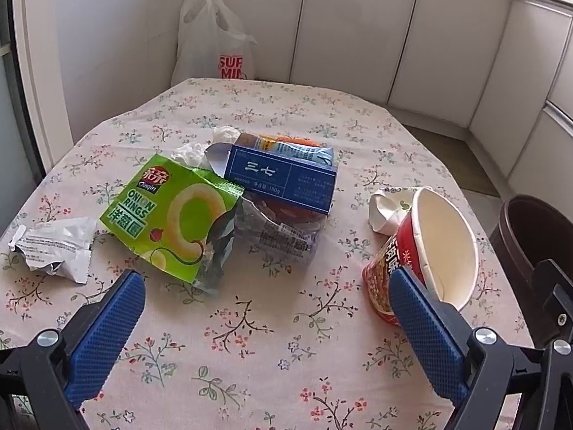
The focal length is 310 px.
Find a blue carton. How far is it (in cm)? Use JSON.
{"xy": [302, 184], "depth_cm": 28.6}
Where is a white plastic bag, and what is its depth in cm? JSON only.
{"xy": [212, 39], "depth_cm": 90.7}
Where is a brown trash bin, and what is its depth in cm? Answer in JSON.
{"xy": [533, 232], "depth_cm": 44.6}
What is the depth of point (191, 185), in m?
0.286
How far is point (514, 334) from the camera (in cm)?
24.0
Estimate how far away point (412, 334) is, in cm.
8.8
